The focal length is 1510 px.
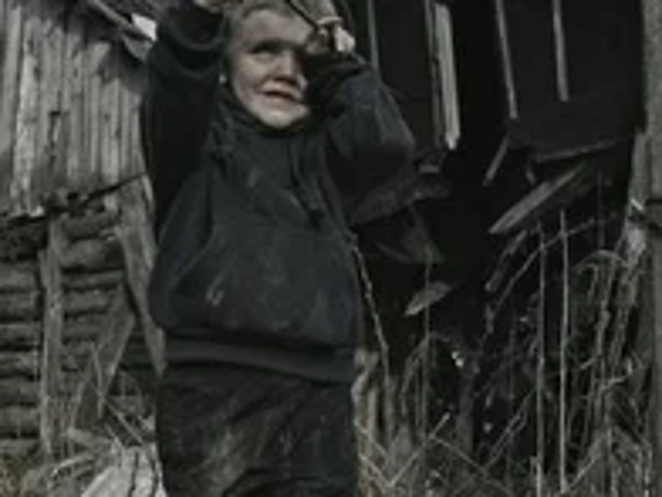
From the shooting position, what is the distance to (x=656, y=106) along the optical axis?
294 centimetres

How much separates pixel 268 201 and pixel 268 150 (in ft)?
0.35

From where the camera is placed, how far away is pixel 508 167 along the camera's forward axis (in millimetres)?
10459

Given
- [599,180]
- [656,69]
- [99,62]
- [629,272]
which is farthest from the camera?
[99,62]

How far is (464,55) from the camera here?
38.0ft

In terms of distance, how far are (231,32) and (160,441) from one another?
2.48 ft

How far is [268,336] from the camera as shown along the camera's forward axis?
251 centimetres

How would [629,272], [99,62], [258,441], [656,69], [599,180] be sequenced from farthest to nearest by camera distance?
[99,62]
[599,180]
[629,272]
[656,69]
[258,441]

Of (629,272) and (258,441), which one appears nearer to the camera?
(258,441)

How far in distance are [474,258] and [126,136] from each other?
2.64 metres

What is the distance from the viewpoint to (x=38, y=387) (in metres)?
11.5

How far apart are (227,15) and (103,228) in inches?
343

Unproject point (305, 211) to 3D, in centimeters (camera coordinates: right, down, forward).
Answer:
(-5, -6, 264)

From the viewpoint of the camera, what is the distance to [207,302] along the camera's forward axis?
8.21 feet

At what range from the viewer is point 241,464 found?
2.48 m

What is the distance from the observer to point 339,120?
8.89 feet

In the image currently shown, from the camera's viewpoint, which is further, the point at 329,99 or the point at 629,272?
the point at 629,272

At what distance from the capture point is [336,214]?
2.74 metres

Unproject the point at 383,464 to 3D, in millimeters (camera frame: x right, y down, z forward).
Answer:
(166, 700, 4952)

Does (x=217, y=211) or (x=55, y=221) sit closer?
(x=217, y=211)

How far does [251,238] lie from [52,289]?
364 inches

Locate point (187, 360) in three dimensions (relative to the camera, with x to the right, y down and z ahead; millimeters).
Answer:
(-242, 188, 2551)

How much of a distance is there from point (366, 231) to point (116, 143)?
7.13 ft
